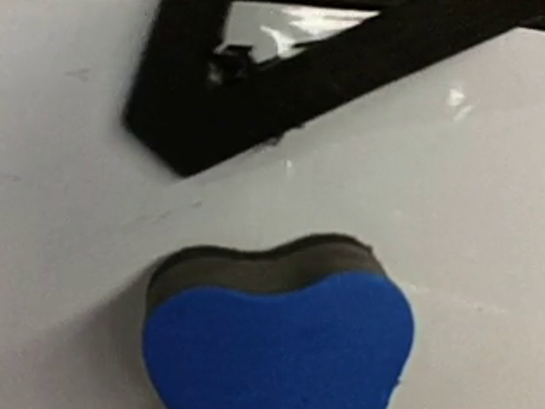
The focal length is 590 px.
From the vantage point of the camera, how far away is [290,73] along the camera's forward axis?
85 mm

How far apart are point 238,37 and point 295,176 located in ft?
0.08

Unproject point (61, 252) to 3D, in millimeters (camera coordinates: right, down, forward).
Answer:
(-37, 9, 100)

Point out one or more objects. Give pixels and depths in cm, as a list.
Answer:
- blue eraser (276, 359): 8.0 cm

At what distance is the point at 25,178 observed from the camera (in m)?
0.10

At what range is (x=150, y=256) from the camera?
3.96 inches

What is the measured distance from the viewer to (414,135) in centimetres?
9.8

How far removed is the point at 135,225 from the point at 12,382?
0.139 feet

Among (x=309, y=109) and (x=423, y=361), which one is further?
(x=423, y=361)

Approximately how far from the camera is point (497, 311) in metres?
0.11

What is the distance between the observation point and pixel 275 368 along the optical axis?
3.18 inches

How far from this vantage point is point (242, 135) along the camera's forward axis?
0.294ft

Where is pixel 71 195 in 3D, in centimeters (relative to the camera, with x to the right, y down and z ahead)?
(-3.4, -0.1, 9.8)

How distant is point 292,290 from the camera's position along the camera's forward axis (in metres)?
0.08

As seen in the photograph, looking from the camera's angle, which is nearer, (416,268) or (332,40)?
(332,40)

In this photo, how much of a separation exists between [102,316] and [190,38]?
0.170 feet
